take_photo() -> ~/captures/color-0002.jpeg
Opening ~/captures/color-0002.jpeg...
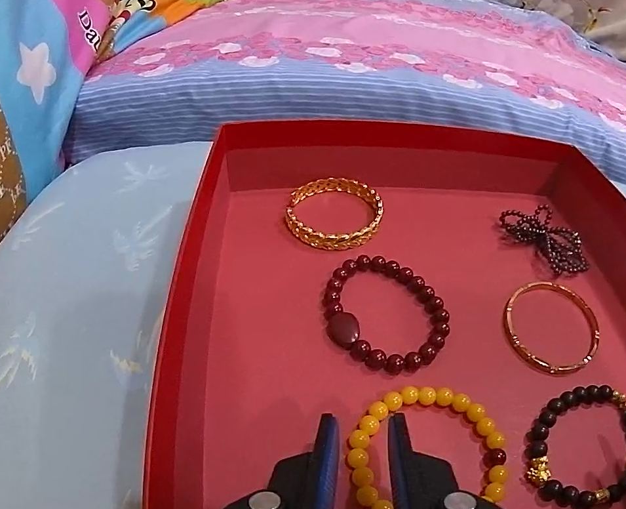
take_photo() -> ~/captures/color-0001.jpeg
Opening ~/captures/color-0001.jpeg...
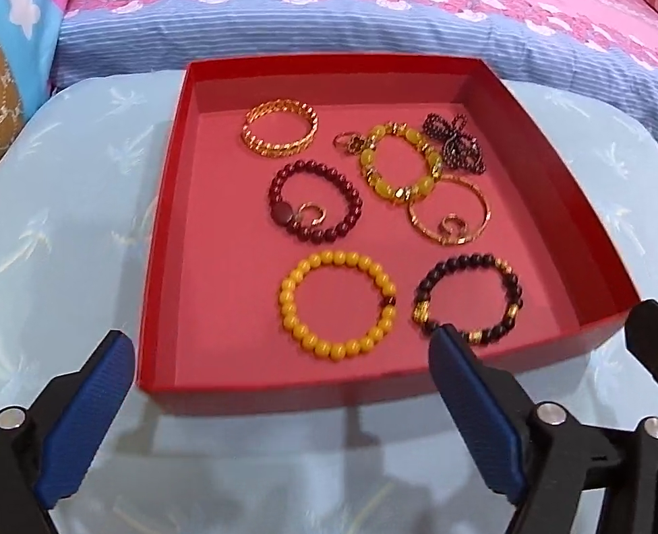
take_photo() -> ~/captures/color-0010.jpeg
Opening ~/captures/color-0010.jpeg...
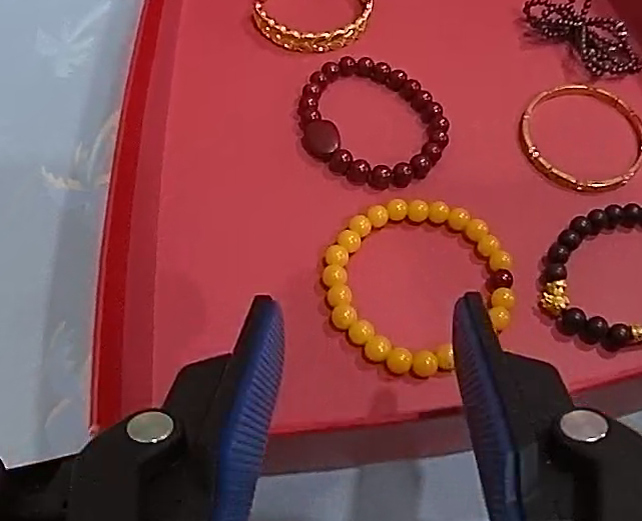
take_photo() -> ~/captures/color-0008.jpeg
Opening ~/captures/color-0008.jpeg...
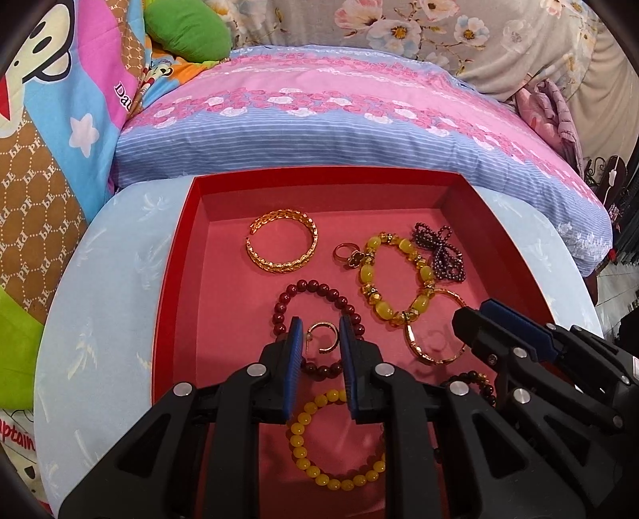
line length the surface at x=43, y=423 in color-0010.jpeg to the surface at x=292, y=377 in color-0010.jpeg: 0.08m.
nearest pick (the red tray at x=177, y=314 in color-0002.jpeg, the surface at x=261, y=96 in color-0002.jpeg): The red tray at x=177, y=314 in color-0002.jpeg.
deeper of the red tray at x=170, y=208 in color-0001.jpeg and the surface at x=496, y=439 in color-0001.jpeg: The red tray at x=170, y=208 in color-0001.jpeg.
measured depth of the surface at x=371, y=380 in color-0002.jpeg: 0.16m.
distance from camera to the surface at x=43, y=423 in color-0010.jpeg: 0.17m.
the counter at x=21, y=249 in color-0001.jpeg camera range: 0.22m.
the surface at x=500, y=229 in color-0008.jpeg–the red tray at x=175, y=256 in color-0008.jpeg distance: 0.24m.
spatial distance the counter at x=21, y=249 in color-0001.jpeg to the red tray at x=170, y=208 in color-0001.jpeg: 0.12m.
